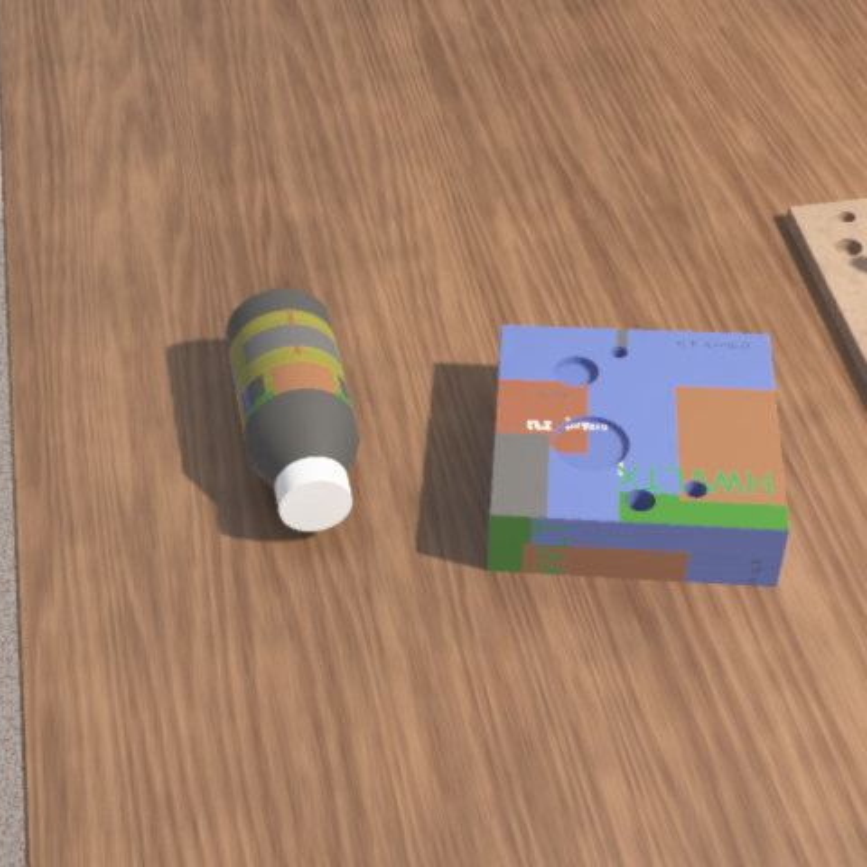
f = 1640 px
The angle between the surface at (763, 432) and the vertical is 90°.
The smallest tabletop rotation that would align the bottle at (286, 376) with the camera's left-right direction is 78°.
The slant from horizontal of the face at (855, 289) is 0°.
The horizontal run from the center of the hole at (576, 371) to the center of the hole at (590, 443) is 4 cm.
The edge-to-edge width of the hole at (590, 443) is 3 cm.
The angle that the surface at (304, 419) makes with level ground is 26°.
